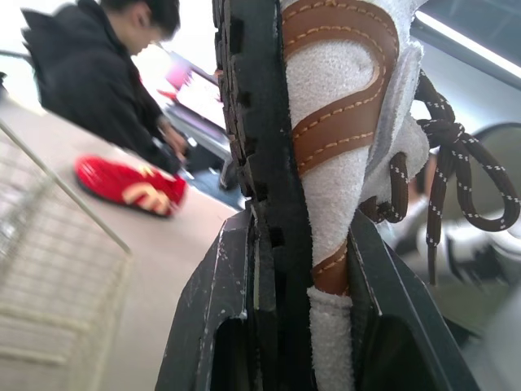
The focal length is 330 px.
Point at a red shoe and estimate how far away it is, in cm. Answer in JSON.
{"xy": [143, 189], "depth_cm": 47.5}
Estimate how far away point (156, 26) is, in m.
0.905
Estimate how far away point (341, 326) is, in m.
0.062
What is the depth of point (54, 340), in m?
0.249
